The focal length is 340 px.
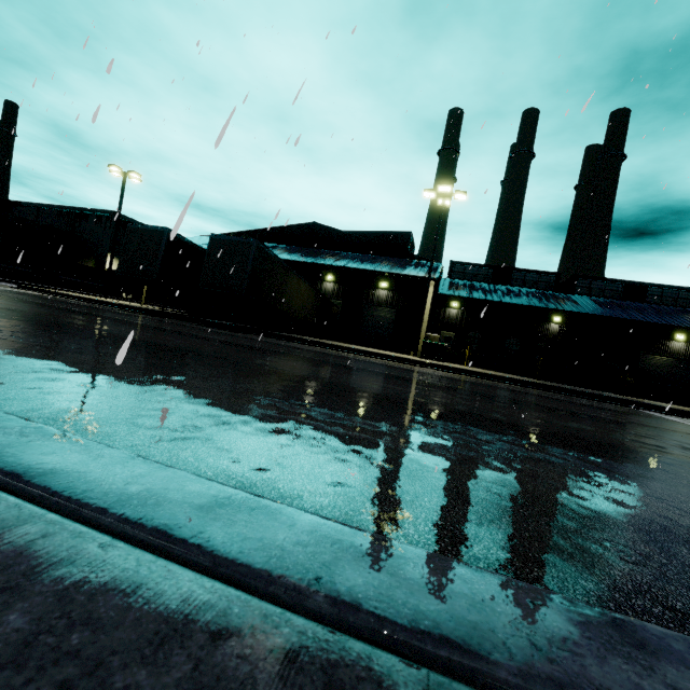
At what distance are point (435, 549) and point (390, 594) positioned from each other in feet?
2.72

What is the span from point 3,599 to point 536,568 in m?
1.68

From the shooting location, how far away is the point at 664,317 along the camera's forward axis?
26562mm

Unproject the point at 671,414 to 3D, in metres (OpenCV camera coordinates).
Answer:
(12.36, 2.64, 13.08)

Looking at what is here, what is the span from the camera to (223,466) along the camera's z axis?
1853 millimetres

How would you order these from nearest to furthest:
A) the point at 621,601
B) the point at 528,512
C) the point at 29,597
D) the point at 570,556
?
the point at 29,597 → the point at 621,601 → the point at 570,556 → the point at 528,512

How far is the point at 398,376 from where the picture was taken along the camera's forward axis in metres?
8.89

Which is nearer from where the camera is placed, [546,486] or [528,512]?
[528,512]

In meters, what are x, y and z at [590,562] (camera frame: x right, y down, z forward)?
(1.10, 0.98, 1.55)

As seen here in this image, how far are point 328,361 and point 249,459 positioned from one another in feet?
25.1

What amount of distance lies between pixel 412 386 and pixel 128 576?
6.85 m

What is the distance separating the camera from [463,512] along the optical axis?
182 cm

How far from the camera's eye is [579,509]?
7.05ft

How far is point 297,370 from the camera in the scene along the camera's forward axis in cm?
648

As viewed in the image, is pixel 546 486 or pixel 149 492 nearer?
pixel 149 492

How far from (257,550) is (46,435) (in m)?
0.92

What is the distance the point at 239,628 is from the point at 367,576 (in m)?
0.28

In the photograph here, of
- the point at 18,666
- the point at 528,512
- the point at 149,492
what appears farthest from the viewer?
the point at 528,512

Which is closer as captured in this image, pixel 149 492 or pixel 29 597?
pixel 29 597

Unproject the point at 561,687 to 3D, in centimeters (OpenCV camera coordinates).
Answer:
(36, 57, 58)

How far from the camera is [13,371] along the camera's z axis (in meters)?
2.95

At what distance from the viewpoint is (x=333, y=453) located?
7.74 ft

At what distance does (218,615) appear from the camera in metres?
0.63
